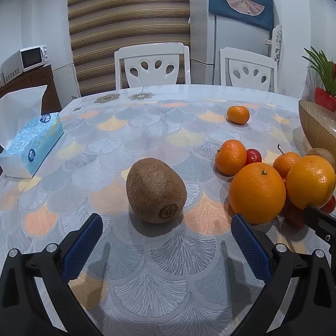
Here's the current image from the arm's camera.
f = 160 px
From where the picture was taken, the brown kiwi at [156, 190] is about 0.115 m away.
Subtracting the depth of the blue tissue box at [33, 145] from that of the spot at pixel [107, 84] gives 1.339 m.
Measured from the camera, the spot at pixel [114, 121] is 0.290 m away.
Measured point to point, the brown kiwi at [156, 190] and the blue tissue box at [33, 145] are 0.224 m apart.
